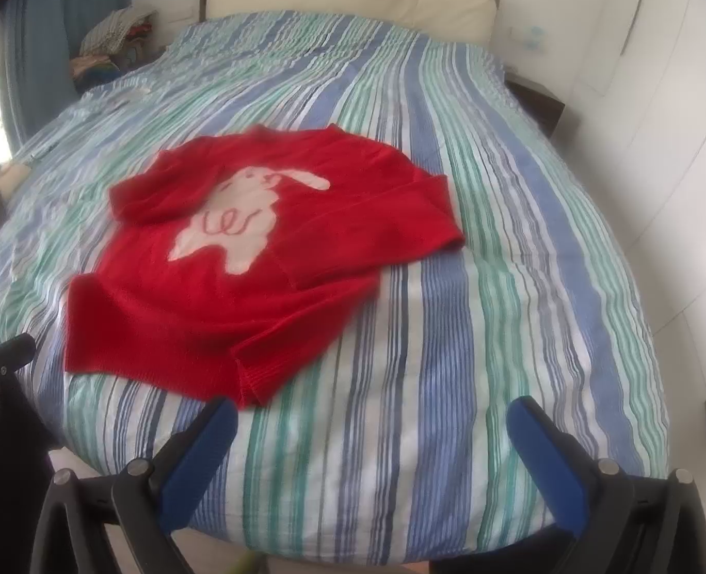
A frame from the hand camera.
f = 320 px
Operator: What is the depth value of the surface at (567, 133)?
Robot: It's roughly 1420 millimeters from the lens.
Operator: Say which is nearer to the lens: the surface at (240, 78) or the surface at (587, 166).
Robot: Closer: the surface at (240, 78)
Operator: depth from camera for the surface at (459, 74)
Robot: I'd estimate 947 millimeters.
